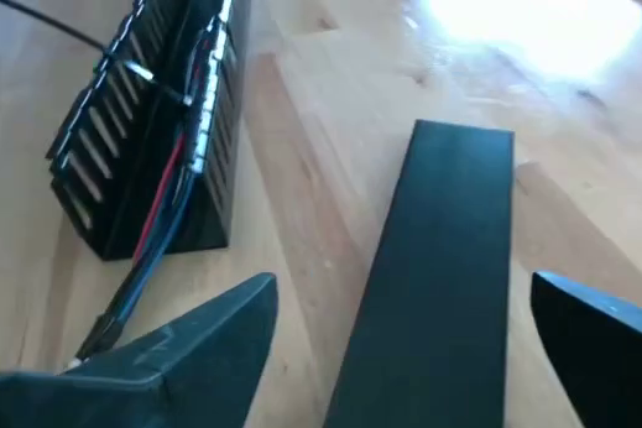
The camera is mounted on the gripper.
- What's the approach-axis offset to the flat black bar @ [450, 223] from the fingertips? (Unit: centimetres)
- 5.6 cm
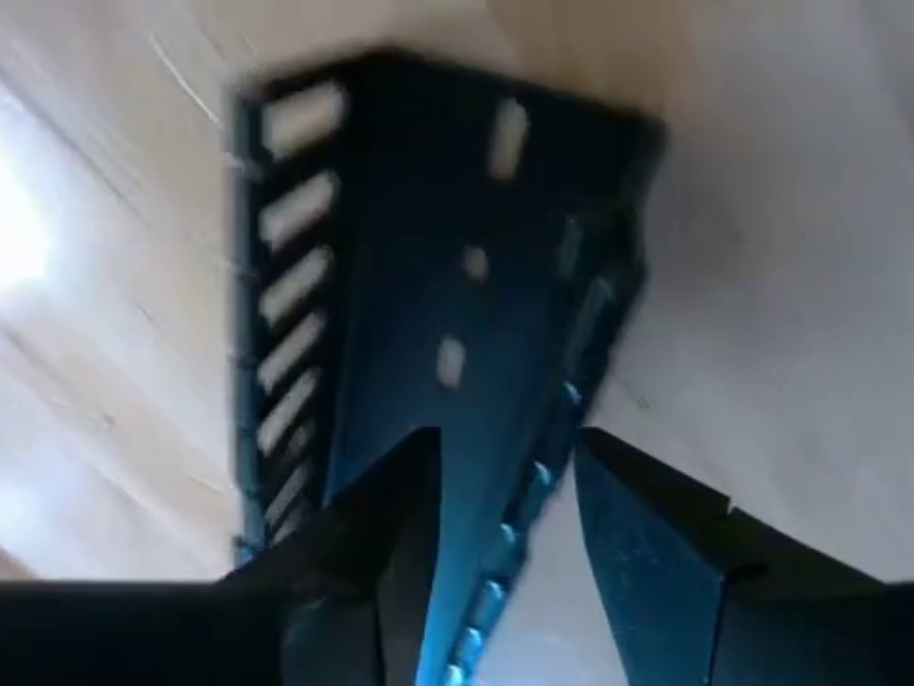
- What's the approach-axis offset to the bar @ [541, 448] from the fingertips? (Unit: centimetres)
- 2.4 cm
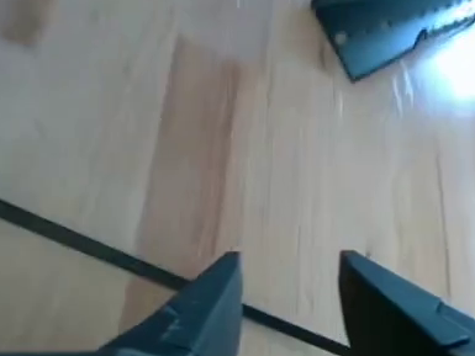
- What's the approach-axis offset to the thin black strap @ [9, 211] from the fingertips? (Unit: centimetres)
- 0.9 cm
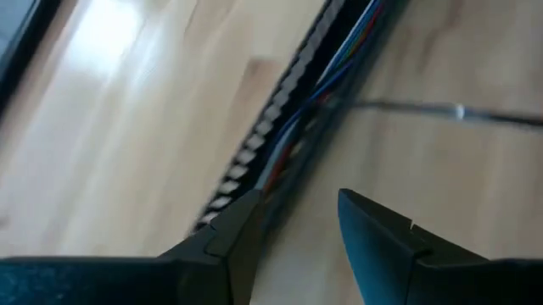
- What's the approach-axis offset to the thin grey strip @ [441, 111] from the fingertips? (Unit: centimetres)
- 11.8 cm
